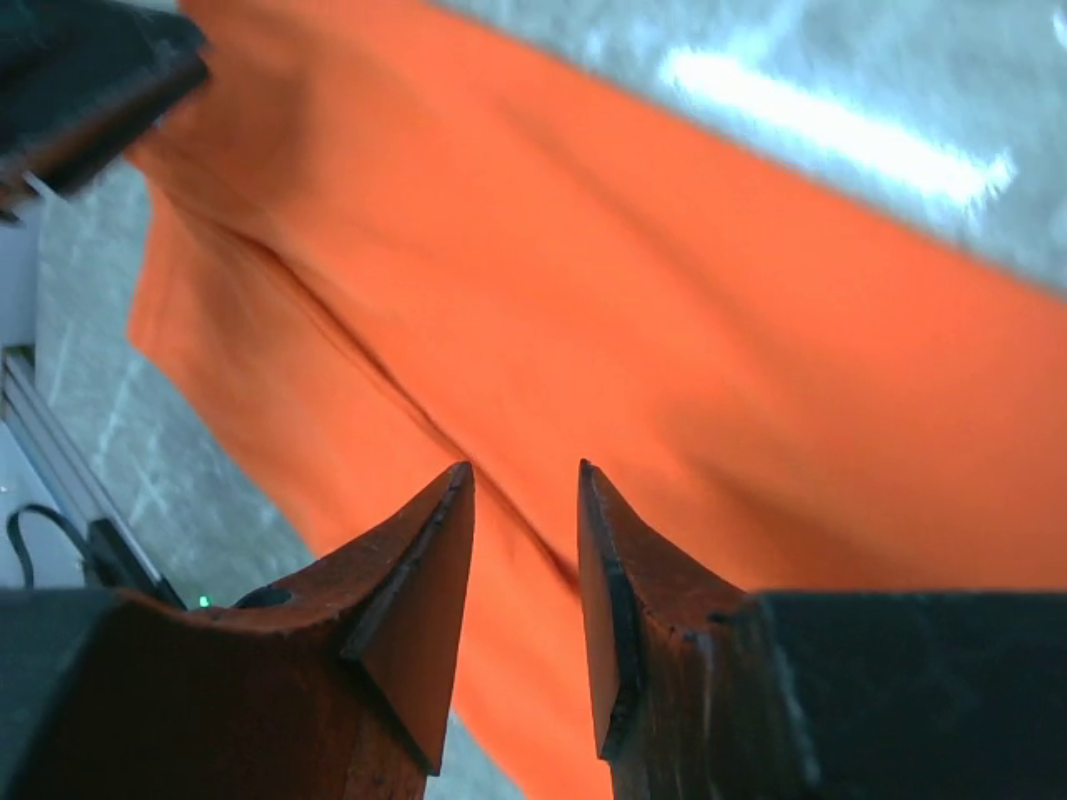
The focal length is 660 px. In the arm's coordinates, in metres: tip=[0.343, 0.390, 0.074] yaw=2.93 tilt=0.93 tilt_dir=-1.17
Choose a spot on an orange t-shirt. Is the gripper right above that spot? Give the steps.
Orange t-shirt: at (699, 334)
Going straight down, the gripper lands at: (642, 437)
Gap right in the picture ~ 0.016 m
Gap up in the picture ~ 0.030 m
Picture right, in the arm's axes = (cos(yaw), sin(yaw)) = (cos(2.93), sin(2.93)) = (-0.978, 0.210)
Picture up, in the arm's axes = (-sin(yaw), cos(yaw)) = (-0.210, -0.978)
Move = gap right * picture right + gap up * picture up = 0.016 * (-0.978, 0.210) + 0.030 * (-0.210, -0.978) = (-0.022, -0.026) m
Target = tip + move = (0.343, 0.390) + (-0.022, -0.026) = (0.321, 0.364) m
Distance to move = sqrt((-0.022)**2 + (-0.026)**2) = 0.034 m
Lined up (within 0.02 m)? 0.034 >= 0.02, so no
